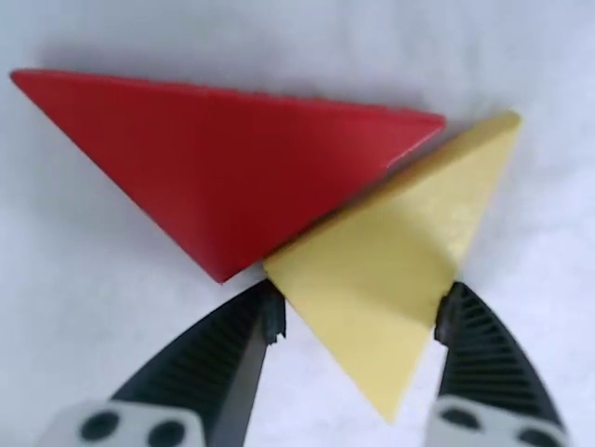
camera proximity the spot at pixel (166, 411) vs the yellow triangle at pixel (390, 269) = spot at pixel (166, 411)
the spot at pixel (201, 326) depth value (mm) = 102
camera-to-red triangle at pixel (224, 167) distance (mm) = 99
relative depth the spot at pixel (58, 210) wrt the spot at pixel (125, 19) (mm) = 23
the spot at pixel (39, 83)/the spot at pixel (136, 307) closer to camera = spot at pixel (39, 83)
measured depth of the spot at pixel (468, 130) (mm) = 102
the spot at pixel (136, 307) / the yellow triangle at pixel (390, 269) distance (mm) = 78
